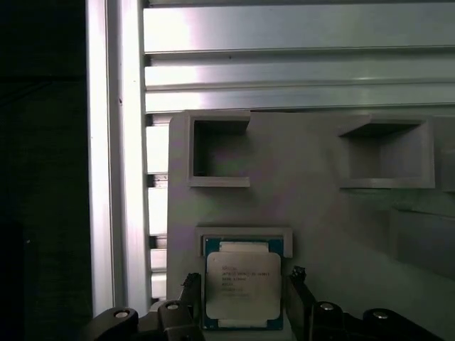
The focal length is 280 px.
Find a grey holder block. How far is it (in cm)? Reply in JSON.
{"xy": [391, 150], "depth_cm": 16.7}
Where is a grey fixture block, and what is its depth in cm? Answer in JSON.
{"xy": [422, 237], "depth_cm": 15.3}
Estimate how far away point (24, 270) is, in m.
0.995
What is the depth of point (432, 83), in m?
0.190
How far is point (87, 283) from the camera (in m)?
0.994
